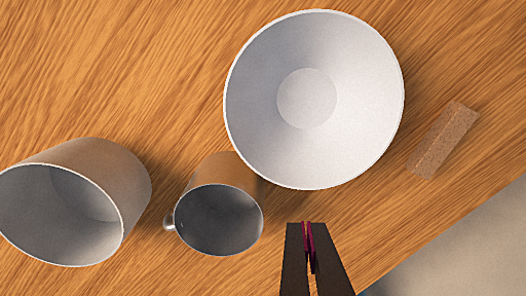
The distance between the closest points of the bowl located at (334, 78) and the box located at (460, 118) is 7.9 centimeters.
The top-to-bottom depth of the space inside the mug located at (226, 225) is 7.9 centimeters.
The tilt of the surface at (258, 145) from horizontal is 49 deg.
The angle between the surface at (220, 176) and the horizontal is 90 deg.
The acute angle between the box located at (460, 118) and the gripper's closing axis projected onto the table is 63 deg.
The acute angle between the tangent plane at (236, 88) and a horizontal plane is 51 deg.
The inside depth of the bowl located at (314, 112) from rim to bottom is 5.8 centimeters.
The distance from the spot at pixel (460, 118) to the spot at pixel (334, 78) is 15.4 centimeters.
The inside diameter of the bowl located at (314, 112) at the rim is 17.2 centimeters.
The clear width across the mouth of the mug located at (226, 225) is 9.2 centimeters.
